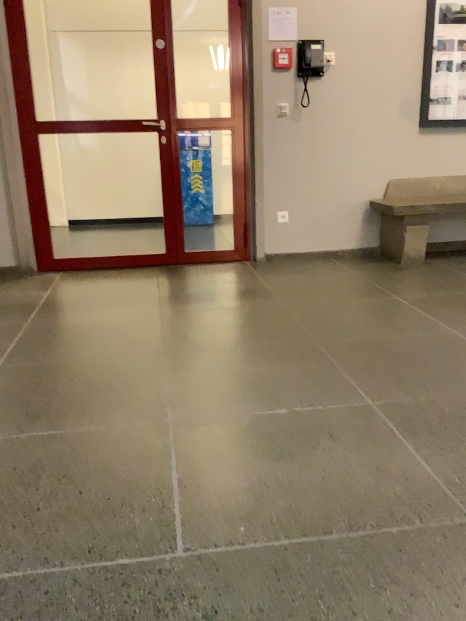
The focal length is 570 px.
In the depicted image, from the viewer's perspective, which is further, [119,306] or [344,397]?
[119,306]

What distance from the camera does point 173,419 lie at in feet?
6.50

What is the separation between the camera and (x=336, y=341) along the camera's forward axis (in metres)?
2.72

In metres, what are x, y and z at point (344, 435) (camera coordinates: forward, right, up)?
(1.84, 0.36, -0.40)

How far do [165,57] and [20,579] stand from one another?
380cm

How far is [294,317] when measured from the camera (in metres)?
3.11

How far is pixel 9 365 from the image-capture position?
8.37ft

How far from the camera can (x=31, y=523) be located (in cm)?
144

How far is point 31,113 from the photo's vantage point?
13.4ft

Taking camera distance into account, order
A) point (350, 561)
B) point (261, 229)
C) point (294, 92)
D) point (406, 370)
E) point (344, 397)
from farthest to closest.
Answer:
point (261, 229), point (294, 92), point (406, 370), point (344, 397), point (350, 561)

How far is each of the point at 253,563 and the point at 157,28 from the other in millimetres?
3877

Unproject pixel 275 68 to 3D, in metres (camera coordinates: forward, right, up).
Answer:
(4.22, 0.31, 1.79)

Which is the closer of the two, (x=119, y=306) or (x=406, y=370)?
(x=406, y=370)

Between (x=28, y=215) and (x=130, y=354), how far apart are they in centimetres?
213

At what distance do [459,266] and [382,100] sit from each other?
141 centimetres

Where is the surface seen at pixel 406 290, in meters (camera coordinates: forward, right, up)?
(3.60, 1.10, 0.13)

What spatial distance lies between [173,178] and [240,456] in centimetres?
310

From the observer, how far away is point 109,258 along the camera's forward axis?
4.54 m

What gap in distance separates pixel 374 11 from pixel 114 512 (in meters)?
4.10

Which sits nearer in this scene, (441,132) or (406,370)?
(406,370)

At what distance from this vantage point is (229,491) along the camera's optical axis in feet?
5.11

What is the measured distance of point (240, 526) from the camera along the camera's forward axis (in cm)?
141

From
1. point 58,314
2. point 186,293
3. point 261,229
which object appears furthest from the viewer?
point 261,229
